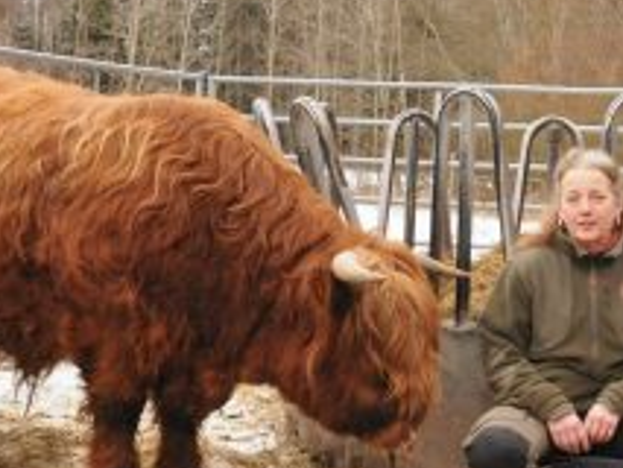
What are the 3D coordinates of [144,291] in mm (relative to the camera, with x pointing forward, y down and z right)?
(4568, 169, -495)

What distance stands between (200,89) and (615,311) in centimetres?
657

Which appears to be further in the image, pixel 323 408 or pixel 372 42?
pixel 372 42

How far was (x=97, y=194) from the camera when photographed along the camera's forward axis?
15.0 ft

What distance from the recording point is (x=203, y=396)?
470cm

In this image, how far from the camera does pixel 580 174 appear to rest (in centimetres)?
453

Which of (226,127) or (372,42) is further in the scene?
(372,42)

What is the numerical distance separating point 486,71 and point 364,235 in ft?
78.4

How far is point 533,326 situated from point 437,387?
36cm

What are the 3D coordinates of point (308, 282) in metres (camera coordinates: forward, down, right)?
(4.52, 0.14, -0.01)

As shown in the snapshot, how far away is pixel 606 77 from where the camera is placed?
71.5ft

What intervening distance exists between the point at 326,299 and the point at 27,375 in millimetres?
1204

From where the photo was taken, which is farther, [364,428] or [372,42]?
[372,42]

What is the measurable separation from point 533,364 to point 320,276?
0.73 metres

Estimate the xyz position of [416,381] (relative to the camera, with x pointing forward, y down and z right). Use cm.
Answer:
(455, 45, 32)

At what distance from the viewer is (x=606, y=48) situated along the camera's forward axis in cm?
2229

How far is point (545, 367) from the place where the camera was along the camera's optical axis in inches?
182

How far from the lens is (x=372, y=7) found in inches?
1295

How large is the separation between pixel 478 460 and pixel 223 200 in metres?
1.10

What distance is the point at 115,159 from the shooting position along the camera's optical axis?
4622 millimetres

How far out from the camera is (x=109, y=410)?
4.70 meters
